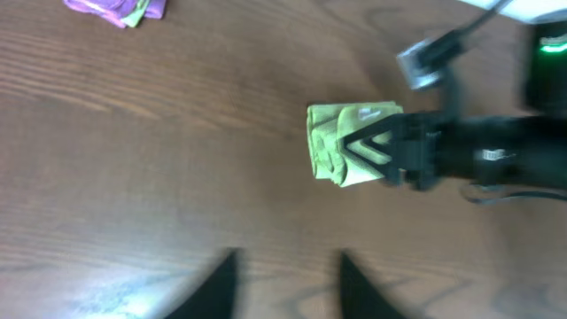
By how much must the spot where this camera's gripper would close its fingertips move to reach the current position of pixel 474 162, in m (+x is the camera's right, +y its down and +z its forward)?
(0.155, -0.032, 0.137)

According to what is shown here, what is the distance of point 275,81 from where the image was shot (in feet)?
1.390

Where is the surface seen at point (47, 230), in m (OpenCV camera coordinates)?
(-0.259, 0.077, 0.309)

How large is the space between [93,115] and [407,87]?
47.2 cm

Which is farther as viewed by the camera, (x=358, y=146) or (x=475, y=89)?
(x=475, y=89)

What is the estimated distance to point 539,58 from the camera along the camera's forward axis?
180 mm

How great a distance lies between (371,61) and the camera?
48.2cm

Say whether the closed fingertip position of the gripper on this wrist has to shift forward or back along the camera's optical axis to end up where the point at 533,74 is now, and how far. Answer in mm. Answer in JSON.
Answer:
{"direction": "forward", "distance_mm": 90}

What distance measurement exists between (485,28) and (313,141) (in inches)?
18.78

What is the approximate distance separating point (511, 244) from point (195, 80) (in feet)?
1.877

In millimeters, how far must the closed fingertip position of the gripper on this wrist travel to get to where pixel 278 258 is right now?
292

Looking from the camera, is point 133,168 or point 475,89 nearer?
point 133,168

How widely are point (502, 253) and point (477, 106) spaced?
10.26 inches

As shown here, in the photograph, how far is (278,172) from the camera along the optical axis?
39.6cm

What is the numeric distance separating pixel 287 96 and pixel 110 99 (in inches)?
9.14

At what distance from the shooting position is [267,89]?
1.370 ft

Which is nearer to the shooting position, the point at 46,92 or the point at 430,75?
the point at 430,75

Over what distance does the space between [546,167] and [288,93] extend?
30.5 centimetres

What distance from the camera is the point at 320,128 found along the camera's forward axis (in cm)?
39.0

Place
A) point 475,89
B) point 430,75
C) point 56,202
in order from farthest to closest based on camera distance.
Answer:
1. point 475,89
2. point 56,202
3. point 430,75

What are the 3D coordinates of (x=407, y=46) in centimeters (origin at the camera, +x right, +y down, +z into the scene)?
(21.8, -20.3, 51.2)

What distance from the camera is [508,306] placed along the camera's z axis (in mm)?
455

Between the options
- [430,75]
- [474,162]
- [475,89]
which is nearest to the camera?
[474,162]

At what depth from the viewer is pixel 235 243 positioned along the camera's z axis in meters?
0.361

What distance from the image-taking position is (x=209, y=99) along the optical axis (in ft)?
1.280

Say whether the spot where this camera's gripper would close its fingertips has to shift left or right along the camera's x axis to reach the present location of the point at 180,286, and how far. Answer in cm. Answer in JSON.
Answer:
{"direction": "left", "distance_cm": 12.2}

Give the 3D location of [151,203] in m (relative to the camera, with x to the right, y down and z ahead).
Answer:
(-0.161, 0.052, 0.343)
